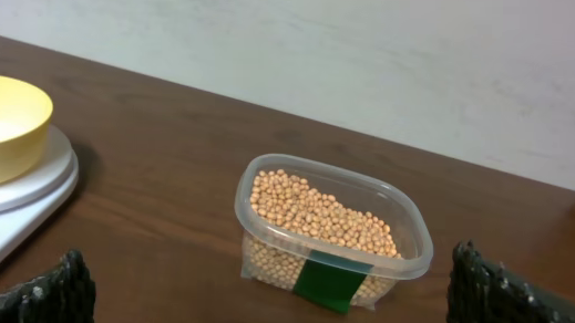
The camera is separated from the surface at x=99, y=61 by 592 millimetres.
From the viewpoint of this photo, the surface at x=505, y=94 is 588 millimetres away.
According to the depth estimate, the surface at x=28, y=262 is 258 millimetres from the camera.
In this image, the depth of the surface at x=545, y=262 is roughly 427 millimetres.
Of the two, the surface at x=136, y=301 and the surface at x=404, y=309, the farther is the surface at x=404, y=309.
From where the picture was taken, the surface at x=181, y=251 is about 306 millimetres away.
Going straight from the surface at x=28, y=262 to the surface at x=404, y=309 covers 307 millimetres.
